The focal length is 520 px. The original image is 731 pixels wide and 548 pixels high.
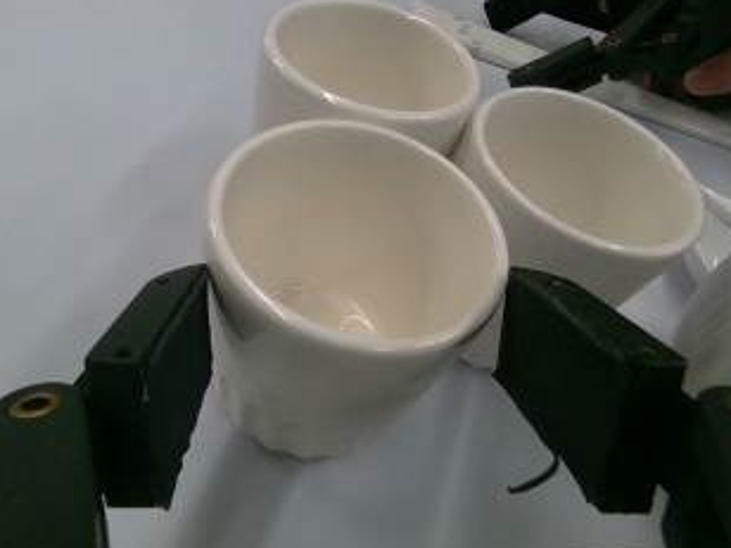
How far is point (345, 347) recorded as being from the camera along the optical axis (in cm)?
8.6

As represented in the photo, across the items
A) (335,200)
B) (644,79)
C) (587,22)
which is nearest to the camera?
(335,200)

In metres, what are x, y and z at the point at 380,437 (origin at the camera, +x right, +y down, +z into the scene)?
(0.004, 0.047, 0.149)

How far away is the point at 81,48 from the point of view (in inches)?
8.78

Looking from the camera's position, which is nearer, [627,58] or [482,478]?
[482,478]

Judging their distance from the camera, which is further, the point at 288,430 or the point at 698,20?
the point at 698,20

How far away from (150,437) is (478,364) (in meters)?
0.12

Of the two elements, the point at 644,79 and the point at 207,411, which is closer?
the point at 207,411

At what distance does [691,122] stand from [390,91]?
0.22 m

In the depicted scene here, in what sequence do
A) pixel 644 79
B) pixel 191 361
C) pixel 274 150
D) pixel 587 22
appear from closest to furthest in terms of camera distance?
pixel 191 361 < pixel 274 150 < pixel 644 79 < pixel 587 22

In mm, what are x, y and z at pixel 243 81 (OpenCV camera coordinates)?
(-58, -90, 237)

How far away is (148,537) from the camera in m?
0.12

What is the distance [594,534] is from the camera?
15.0 centimetres

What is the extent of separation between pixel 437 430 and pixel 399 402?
0.05 m

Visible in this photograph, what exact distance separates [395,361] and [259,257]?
5.8 cm

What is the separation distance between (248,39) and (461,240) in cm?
19.9

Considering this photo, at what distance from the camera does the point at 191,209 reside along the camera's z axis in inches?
7.15

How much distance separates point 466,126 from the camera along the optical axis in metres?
0.14

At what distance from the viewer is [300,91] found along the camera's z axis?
12.6 cm

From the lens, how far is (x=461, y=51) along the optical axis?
6.18 inches

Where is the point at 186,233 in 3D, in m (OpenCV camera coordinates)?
(-0.063, -0.014, 0.175)

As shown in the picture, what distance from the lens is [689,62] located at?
0.24 m

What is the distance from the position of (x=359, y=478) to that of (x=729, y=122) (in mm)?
311
